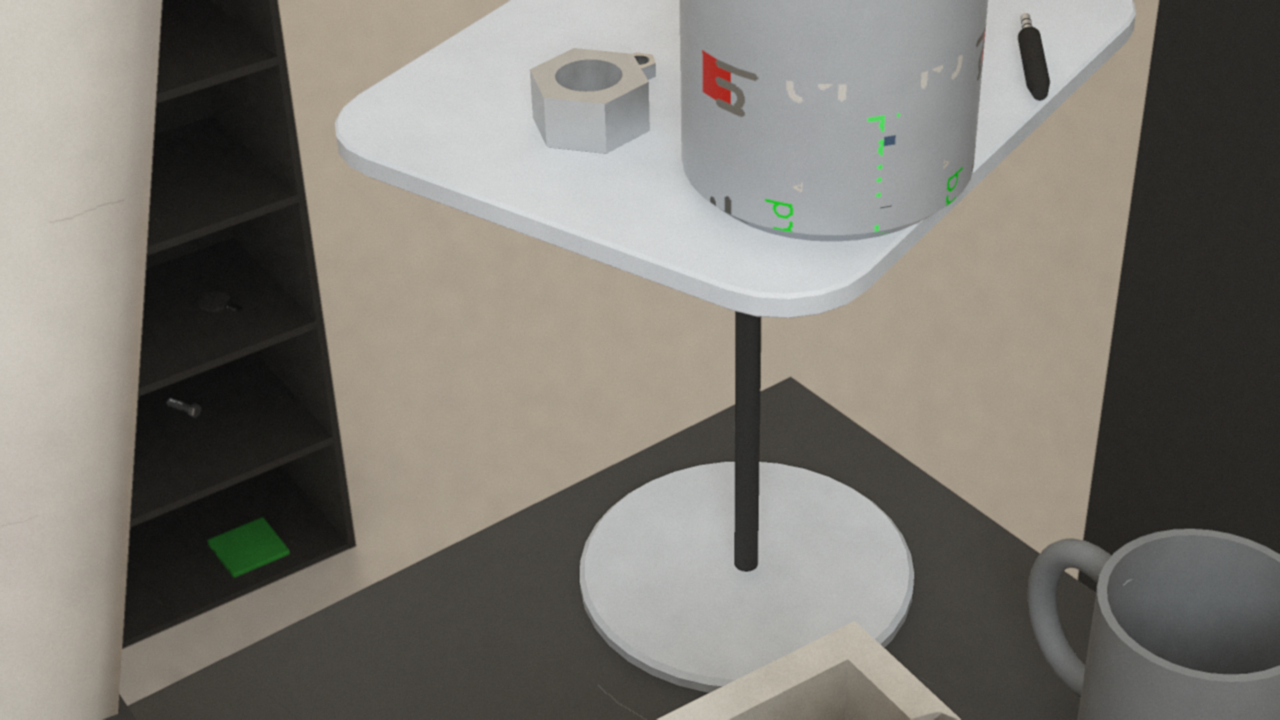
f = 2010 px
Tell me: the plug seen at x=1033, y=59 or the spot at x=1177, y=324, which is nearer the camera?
Between the plug seen at x=1033, y=59 and the spot at x=1177, y=324, the one more in the foreground is the plug seen at x=1033, y=59.

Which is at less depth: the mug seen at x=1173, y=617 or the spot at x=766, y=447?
Measured from the camera, the closer of the mug seen at x=1173, y=617 and the spot at x=766, y=447 is the mug seen at x=1173, y=617.

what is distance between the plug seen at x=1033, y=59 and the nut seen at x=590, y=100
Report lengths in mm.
The distance from the plug seen at x=1033, y=59 to the nut seen at x=590, y=100 is 142 mm.

